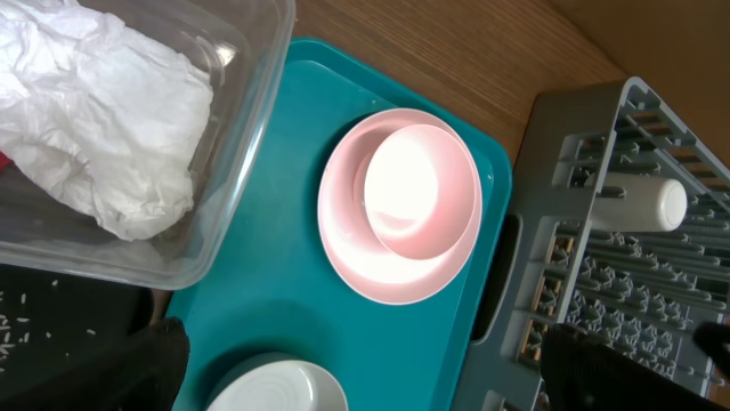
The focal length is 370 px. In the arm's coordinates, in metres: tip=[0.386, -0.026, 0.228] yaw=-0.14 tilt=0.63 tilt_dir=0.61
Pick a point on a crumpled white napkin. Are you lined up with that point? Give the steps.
Crumpled white napkin: pixel (108, 114)
Going straight down, the gripper lands at: (228, 236)
Error right in the picture ≈ -0.076 m
Error up in the picture ≈ 0.084 m
Picture right, in the arm's axes = (cos(yaw), sin(yaw)) = (cos(-0.14), sin(-0.14)) = (0.990, -0.140)
Picture up, in the arm's axes = (-sin(yaw), cos(yaw)) = (0.140, 0.990)
Move = error right × picture right + error up × picture up = -0.076 × (0.990, -0.140) + 0.084 × (0.140, 0.990) = (-0.063, 0.094) m
Goal = tip + move = (0.386, -0.026) + (-0.063, 0.094) = (0.323, 0.068) m
Length of the move = √((-0.063)² + 0.094²) = 0.113 m
Lined up (within 0.02 m)? 0.113 ≥ 0.02, so no
